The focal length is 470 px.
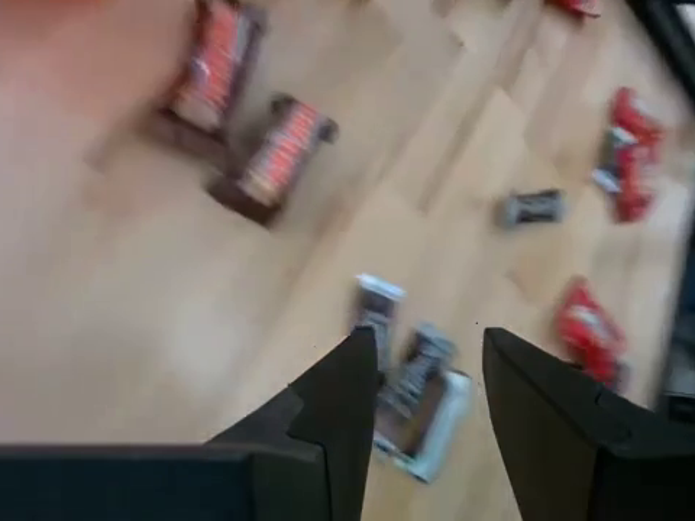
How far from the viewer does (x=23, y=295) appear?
0.214 meters

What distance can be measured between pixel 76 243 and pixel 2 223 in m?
0.028

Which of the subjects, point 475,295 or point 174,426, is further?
point 475,295

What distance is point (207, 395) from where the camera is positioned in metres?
0.244

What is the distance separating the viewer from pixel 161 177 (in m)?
0.249

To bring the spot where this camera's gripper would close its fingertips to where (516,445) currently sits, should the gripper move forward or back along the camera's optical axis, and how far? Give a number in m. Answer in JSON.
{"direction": "back", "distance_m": 0.025}

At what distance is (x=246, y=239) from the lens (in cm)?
26.6

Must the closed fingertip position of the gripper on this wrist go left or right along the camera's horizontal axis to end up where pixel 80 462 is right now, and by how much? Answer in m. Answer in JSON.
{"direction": "left", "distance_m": 0.040}

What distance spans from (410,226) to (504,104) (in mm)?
159

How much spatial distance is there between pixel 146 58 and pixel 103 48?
0.77 inches

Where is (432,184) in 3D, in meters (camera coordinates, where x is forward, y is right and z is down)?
(0.339, 0.062, -0.055)

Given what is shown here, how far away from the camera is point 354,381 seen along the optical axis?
0.253ft

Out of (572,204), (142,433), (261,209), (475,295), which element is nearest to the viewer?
(142,433)

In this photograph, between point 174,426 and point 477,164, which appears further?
point 477,164

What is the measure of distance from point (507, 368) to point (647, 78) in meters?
0.609

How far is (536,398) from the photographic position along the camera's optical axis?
73 millimetres

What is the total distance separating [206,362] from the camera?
24.6 cm

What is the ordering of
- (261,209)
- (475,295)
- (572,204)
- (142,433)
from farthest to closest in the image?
(572,204) → (475,295) → (261,209) → (142,433)

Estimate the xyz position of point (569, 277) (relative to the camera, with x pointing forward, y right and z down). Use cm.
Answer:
(40.3, 19.9, 1.5)

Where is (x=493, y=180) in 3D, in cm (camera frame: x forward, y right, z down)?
(37.2, 11.8, -6.5)

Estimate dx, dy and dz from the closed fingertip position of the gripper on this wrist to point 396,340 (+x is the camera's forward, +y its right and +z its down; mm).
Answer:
(195, 12, 32)

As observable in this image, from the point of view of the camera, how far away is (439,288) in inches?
12.91

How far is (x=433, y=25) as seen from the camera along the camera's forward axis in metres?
0.365

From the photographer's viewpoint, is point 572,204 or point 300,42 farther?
point 572,204

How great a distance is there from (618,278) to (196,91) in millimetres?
412

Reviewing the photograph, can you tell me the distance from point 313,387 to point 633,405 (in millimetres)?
48

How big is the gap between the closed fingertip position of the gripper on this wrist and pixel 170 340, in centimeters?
17.1
